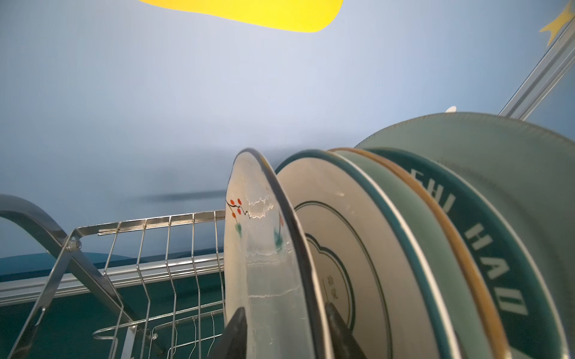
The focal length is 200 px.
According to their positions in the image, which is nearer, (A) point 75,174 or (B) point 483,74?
(A) point 75,174

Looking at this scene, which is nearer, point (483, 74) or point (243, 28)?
point (243, 28)

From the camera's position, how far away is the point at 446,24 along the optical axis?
286 millimetres

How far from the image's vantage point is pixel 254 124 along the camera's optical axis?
0.32m

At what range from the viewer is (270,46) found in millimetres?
254

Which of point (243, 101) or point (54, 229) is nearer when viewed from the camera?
point (54, 229)

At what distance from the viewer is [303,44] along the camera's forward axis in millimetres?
260

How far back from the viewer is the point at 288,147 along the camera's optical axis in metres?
0.36

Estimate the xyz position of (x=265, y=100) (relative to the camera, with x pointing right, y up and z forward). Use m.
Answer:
(-0.028, 0.127, 0.295)

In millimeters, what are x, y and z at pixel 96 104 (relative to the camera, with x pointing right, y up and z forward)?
(-232, 104, 250)

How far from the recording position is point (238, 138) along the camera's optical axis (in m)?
0.32

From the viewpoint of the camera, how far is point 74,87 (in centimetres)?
23.3

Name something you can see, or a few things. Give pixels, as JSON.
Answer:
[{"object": "cream sprigged plate", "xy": [258, 249]}]

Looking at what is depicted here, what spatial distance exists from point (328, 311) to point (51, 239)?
8.82 inches

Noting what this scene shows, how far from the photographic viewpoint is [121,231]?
8.39 inches

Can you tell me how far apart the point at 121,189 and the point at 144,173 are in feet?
0.16

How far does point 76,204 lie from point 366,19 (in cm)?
50.2

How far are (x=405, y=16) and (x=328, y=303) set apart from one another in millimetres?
348
